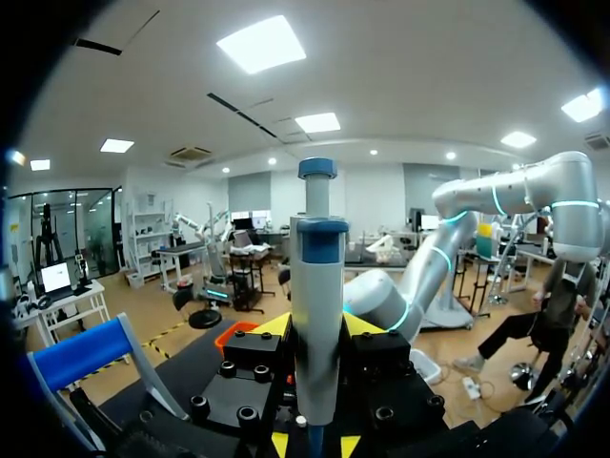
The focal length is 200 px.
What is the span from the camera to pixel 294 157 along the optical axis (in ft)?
14.37

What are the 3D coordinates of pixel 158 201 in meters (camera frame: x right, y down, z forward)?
(-3.702, -0.878, 3.701)

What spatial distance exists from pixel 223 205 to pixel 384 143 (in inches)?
194.28

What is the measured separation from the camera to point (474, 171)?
13.914ft

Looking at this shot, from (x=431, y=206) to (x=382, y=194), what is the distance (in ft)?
4.57

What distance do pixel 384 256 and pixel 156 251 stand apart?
3.41 m

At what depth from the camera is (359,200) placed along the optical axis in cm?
504.6

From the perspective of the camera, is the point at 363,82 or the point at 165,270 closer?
the point at 363,82

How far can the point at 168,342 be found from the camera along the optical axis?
148.6cm

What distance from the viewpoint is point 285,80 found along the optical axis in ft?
5.38

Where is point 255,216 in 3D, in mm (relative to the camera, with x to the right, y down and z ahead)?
(-1658, -639, 5528)

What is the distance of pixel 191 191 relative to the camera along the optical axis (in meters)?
4.71

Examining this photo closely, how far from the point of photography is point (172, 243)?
417.2 centimetres

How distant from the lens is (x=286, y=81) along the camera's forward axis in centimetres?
165.5

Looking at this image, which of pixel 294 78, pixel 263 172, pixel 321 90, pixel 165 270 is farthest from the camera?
pixel 263 172

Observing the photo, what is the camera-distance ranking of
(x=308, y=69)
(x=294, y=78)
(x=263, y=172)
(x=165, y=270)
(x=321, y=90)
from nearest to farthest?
(x=308, y=69) → (x=294, y=78) → (x=321, y=90) → (x=165, y=270) → (x=263, y=172)

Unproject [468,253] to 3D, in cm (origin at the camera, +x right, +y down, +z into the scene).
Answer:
(186.8, 17.6, 194.4)

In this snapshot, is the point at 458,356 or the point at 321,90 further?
the point at 321,90

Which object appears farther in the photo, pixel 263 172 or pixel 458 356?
pixel 263 172

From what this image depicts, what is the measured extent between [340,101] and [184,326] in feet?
11.00

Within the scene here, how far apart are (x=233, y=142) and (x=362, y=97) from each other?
2449 mm

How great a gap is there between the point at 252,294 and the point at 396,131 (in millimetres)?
3565

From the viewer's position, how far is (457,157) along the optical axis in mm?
3638
